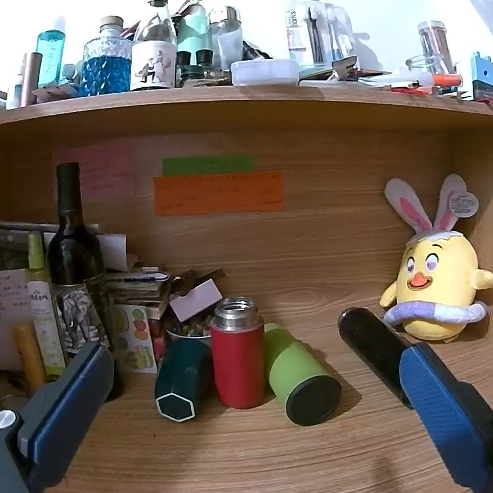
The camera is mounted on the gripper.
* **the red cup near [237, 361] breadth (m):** 0.058
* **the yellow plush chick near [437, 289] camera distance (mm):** 470
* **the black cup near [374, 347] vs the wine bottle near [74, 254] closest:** wine bottle
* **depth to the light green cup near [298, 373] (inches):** 13.9
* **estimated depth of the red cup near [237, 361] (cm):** 36.9
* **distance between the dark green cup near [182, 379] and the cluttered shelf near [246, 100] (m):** 0.305
